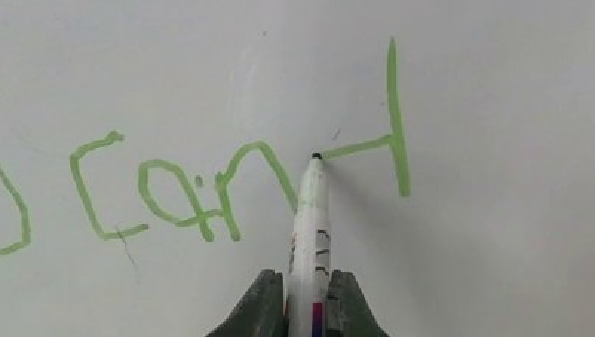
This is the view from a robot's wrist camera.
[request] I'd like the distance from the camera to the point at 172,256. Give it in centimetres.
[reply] 22.4 centimetres
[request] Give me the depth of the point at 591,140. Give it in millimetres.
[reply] 179 millimetres
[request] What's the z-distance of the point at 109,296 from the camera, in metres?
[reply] 0.238 metres
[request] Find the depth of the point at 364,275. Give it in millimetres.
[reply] 216 millimetres
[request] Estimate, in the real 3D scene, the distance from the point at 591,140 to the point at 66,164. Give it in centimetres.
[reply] 16.4 centimetres
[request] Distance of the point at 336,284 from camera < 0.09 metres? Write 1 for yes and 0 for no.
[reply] 0
